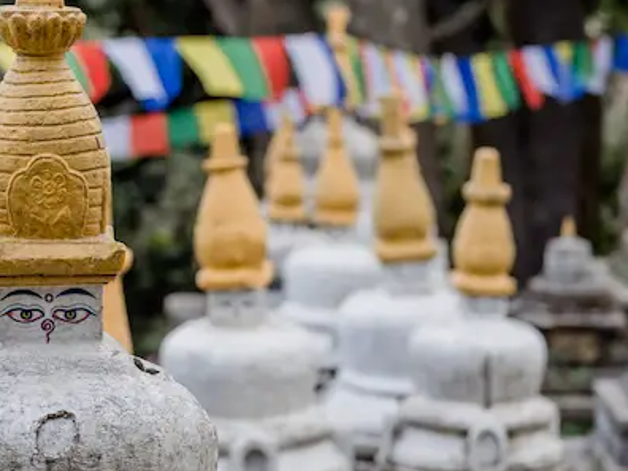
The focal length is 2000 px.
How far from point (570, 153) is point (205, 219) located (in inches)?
445

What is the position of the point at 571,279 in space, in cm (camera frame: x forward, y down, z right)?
(1485, 33, 191)

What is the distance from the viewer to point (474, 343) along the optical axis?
9300mm

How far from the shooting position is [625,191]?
18.1 m

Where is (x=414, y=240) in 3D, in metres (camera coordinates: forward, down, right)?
(10.18, 0.02, 0.51)

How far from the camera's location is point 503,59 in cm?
1615

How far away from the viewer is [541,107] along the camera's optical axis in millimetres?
18778

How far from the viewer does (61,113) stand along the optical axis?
15.3ft

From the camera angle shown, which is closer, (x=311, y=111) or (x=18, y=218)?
(x=18, y=218)

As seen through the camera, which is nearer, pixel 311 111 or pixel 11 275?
pixel 11 275

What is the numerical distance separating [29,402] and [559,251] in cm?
1063

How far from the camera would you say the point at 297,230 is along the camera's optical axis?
1332 centimetres

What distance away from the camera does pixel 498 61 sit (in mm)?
16055

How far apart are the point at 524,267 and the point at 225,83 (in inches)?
287

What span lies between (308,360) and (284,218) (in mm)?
4361

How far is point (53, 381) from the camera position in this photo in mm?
4597

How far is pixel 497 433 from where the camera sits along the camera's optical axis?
9.35 metres

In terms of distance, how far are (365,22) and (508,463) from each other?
25.6 feet

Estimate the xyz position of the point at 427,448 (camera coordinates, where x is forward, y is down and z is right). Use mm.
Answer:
(9552, 1011, 540)

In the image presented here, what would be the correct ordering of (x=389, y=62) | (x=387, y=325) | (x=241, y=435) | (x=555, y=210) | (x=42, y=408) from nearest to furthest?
(x=42, y=408)
(x=241, y=435)
(x=387, y=325)
(x=389, y=62)
(x=555, y=210)

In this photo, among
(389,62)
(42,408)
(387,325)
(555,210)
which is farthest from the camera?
(555,210)

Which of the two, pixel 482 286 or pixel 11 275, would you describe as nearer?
pixel 11 275

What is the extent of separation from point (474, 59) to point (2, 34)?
11278 millimetres
